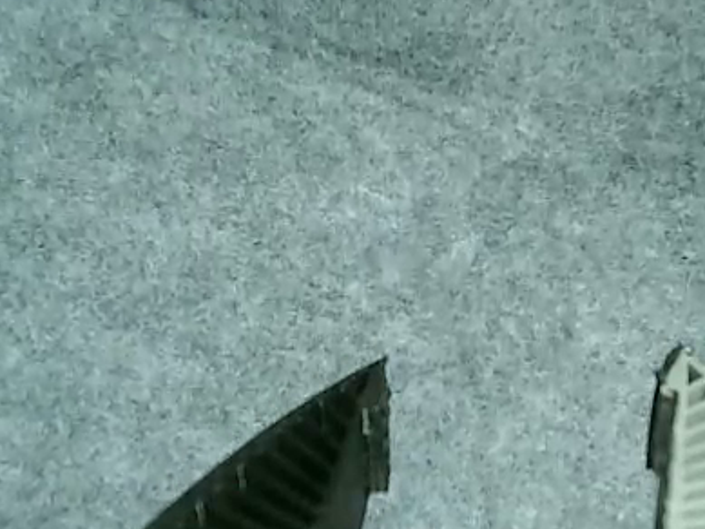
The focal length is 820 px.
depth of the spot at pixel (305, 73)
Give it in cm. ~19.0 centimeters
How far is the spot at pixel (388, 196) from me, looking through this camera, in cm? ~19.1 centimeters
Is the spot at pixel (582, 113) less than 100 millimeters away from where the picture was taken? no
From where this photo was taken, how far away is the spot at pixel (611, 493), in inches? ~7.6 inches
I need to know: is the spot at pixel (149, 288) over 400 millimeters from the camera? no
